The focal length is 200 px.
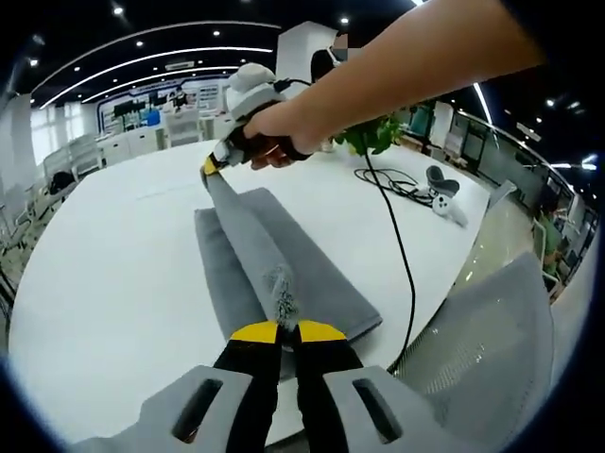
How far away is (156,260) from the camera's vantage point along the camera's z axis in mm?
272

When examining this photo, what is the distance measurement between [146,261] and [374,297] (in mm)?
367

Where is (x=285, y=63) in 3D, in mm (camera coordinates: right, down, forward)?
(-228, -3218, 2896)

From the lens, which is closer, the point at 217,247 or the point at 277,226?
the point at 217,247

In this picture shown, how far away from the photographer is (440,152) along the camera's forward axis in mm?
2510

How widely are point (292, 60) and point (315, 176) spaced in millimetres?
3688

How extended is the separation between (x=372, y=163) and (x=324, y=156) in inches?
8.71

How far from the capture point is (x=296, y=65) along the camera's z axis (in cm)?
276.7

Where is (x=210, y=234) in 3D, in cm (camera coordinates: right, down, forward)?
(-14.7, 0.9, 31.9)

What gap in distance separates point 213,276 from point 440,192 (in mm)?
775

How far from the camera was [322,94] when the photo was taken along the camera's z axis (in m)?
0.158

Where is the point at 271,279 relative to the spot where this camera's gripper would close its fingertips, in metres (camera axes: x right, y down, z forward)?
(-0.014, -0.017, 0.005)

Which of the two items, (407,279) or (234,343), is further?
(407,279)

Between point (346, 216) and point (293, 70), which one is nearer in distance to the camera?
point (346, 216)

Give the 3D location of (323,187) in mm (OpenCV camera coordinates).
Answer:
(75, -117, 546)

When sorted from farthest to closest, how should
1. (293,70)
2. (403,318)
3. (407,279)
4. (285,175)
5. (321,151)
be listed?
(293,70), (321,151), (285,175), (407,279), (403,318)

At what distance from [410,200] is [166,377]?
2.263 feet

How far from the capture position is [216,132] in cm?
241.0

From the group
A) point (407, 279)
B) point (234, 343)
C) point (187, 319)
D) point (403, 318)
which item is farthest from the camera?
point (407, 279)

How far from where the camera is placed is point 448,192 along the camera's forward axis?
1.916 feet

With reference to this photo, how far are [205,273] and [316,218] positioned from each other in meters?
0.242

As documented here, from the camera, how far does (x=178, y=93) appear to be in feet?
13.661

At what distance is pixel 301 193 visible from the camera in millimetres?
497

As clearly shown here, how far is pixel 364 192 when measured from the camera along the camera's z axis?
0.552 meters

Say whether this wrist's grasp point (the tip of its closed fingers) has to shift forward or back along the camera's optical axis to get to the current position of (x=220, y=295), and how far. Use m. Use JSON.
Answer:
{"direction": "forward", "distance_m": 0.105}

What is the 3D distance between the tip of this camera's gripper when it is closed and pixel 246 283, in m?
0.136

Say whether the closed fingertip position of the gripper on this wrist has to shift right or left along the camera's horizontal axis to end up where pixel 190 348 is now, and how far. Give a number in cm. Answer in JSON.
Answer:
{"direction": "left", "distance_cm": 11.8}
